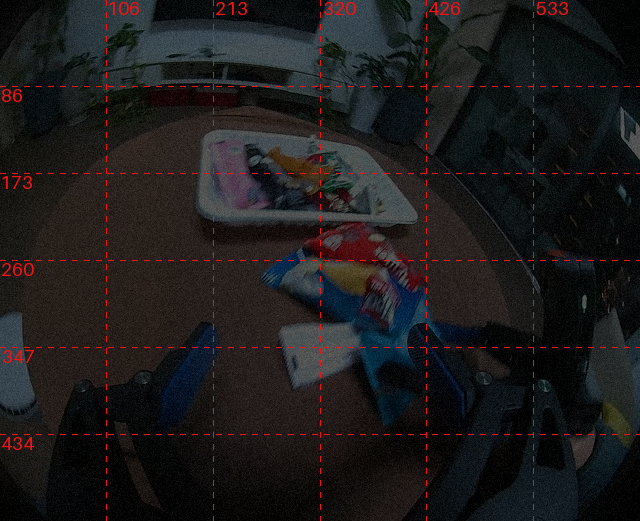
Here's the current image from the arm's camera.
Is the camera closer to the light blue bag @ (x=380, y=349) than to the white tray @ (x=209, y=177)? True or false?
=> true
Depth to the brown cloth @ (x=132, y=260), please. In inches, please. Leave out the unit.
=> 7.2
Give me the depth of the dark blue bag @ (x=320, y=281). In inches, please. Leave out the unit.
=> 7.7
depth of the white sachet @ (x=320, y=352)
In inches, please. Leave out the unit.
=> 6.4
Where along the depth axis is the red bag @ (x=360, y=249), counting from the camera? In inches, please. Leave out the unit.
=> 8.7
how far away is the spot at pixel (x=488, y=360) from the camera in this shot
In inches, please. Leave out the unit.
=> 8.8
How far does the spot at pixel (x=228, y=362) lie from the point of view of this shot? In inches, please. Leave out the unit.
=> 6.4
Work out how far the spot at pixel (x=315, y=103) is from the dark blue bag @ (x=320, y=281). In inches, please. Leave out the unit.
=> 79.8
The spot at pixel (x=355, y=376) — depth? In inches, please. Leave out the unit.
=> 7.1
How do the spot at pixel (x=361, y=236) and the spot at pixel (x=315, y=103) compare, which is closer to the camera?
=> spot at pixel (x=361, y=236)
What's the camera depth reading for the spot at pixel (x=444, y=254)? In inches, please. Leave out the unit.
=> 12.9
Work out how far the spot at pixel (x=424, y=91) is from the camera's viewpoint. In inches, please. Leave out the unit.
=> 66.2
